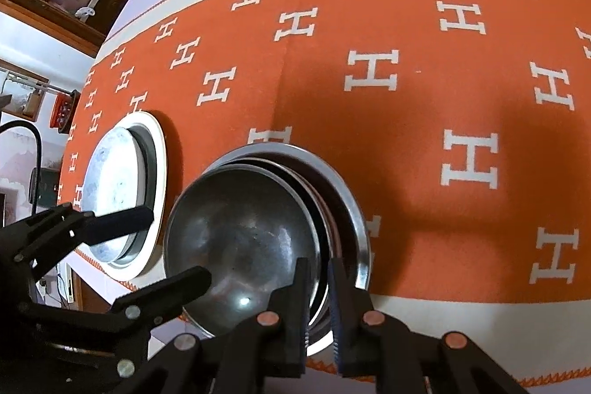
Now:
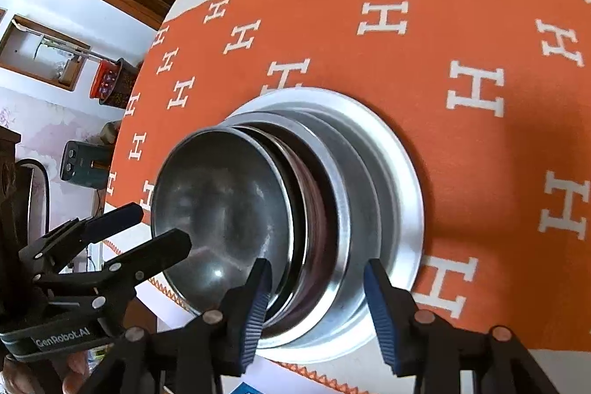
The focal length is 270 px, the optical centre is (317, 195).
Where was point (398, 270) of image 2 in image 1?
[156, 207]
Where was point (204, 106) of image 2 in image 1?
[104, 130]
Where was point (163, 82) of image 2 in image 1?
[87, 115]
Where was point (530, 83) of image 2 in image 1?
[252, 69]
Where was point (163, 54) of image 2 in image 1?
[89, 94]
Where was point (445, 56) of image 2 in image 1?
[205, 71]
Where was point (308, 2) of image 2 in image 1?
[156, 50]
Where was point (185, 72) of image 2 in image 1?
[98, 107]
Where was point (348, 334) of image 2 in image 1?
[142, 252]
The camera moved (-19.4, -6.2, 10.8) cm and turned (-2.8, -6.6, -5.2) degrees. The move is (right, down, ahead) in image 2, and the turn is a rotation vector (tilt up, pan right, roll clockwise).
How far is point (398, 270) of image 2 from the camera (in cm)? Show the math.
Same point in image 1: (156, 207)
Lens distortion: too large to triangulate
Depth by eye ~ 16.1 cm
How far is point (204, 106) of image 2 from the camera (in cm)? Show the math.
Same point in image 1: (104, 130)
Lens distortion: too large to triangulate
Depth by eye ~ 28.7 cm
